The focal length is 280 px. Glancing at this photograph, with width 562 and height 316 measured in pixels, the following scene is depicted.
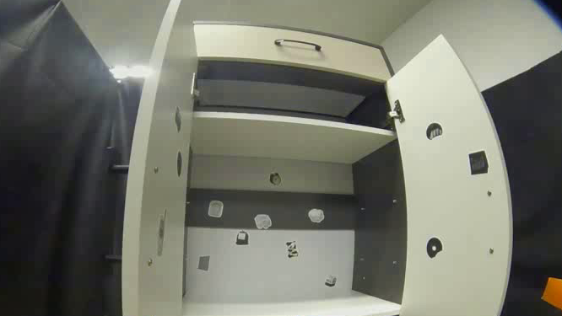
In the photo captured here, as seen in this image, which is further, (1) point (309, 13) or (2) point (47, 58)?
(1) point (309, 13)

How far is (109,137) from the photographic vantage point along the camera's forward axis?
0.93 metres

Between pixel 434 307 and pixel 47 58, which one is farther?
pixel 47 58

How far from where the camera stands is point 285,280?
0.67 metres

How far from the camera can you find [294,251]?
2.306 feet

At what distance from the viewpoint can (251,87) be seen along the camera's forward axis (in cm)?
66.0

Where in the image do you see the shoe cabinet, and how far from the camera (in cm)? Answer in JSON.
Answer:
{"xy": [291, 175], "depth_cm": 76.2}

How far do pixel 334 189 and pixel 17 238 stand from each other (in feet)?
2.81

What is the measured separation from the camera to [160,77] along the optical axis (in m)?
0.23

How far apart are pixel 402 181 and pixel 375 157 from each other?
14.1 centimetres

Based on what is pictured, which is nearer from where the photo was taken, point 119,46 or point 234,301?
point 234,301

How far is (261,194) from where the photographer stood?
727 mm

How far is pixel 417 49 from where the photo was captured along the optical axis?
7.071 feet

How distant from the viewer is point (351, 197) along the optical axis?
2.565ft

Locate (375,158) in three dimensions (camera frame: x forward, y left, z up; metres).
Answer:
(0.689, -0.251, 0.008)

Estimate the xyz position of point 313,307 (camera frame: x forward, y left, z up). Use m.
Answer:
(0.513, -0.089, -0.367)

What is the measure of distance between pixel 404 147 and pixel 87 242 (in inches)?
39.04

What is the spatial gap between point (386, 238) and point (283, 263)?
0.954 ft
